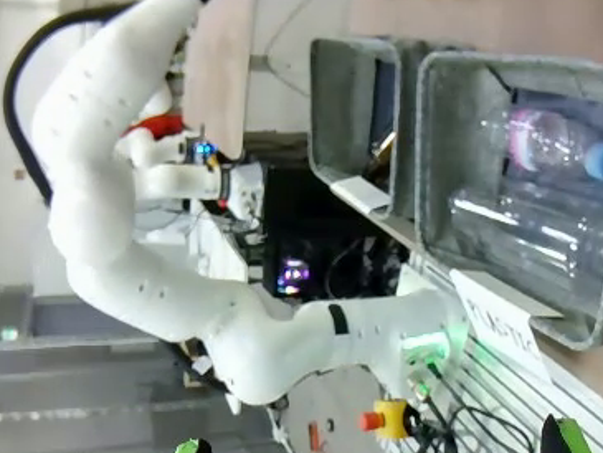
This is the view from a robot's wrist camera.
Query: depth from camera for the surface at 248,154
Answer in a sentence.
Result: The camera is 2.04 m from the surface at 248,154.
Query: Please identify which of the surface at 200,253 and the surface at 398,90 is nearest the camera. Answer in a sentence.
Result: The surface at 398,90 is nearer.
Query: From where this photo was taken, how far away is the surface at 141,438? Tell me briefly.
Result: 4.37 m, roughly.
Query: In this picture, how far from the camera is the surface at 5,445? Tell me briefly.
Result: Looks like 4.03 m.
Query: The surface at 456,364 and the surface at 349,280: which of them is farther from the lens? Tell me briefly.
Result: The surface at 349,280, by depth.
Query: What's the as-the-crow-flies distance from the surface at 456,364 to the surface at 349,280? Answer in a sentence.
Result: That's roughly 1.68 m.
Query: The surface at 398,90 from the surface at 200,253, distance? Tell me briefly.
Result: 2.12 m or so.
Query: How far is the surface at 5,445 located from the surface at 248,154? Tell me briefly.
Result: Somewhere around 3.44 m.
